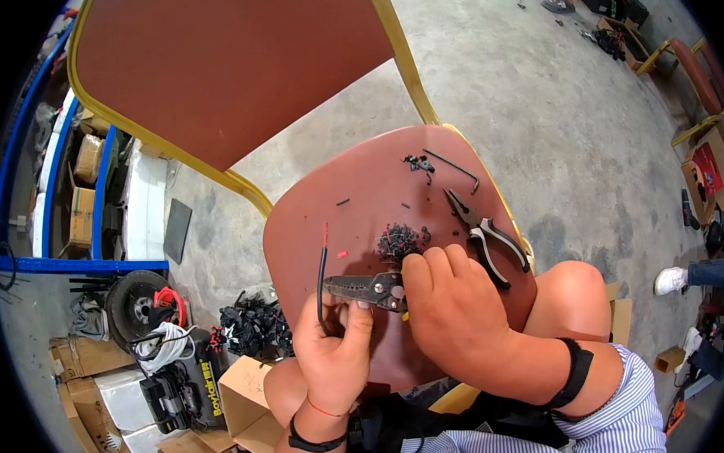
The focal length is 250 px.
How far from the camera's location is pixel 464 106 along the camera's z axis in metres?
0.767

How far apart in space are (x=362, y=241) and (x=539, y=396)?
11.96 inches

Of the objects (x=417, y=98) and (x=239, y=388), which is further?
(x=239, y=388)

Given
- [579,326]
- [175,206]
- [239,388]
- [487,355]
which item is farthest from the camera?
[175,206]

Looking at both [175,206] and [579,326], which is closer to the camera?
[579,326]

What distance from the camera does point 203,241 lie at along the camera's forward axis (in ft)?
3.554

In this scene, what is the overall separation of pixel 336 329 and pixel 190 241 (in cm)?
125.6

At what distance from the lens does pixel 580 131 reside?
62.3 cm

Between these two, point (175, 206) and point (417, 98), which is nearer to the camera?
point (417, 98)

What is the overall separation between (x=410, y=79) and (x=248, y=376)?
90.4 cm

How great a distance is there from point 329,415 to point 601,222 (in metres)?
0.987

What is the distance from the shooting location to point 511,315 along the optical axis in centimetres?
28.5

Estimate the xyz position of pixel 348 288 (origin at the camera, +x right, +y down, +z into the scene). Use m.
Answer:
(-0.012, 0.055, 0.220)

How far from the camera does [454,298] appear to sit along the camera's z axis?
19.2 centimetres

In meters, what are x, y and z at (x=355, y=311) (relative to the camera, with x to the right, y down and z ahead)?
(-0.006, 0.076, 0.216)

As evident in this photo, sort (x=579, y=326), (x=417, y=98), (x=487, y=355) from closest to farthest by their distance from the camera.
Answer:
(x=487, y=355)
(x=579, y=326)
(x=417, y=98)

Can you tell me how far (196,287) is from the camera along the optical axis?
1085 millimetres

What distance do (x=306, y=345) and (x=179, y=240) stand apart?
4.425ft

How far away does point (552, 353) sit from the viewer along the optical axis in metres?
0.159

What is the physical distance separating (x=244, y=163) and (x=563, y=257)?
1.324 metres

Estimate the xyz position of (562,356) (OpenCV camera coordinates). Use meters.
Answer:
(0.185, 0.120, 0.153)

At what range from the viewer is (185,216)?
1.131 m

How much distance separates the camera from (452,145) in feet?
1.117
